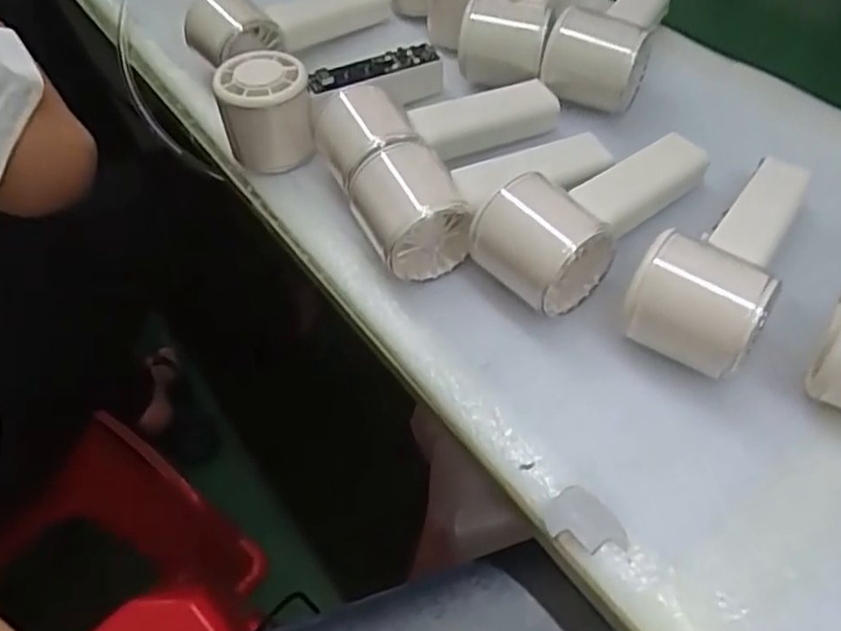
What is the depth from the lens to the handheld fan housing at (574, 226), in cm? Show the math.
Edges: (677, 133), (518, 297)
True span across the line of sight ≈ 12.4 cm
Apparent span = √((677 - 518)² + (297 - 133)²) = 228 px
Focal length ≈ 700 px
Depth = focal length × true span / apparent span = 700 × 12.4 / 228 = 38.1 cm
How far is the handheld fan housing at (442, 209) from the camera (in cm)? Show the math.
Edges: (387, 267), (591, 134)
True span across the line of sight ≈ 13.7 cm
Apparent span = √((591 - 387)² + (267 - 134)²) = 244 px
Depth = focal length × true span / apparent span = 700 × 13.7 / 244 = 39.3 cm
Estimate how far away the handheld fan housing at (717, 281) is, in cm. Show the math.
Edges: (770, 157), (673, 360)
True span across the line of sight ≈ 11.4 cm
Apparent span = √((770 - 673)² + (360 - 157)²) = 225 px
Depth = focal length × true span / apparent span = 700 × 11.4 / 225 = 35.5 cm
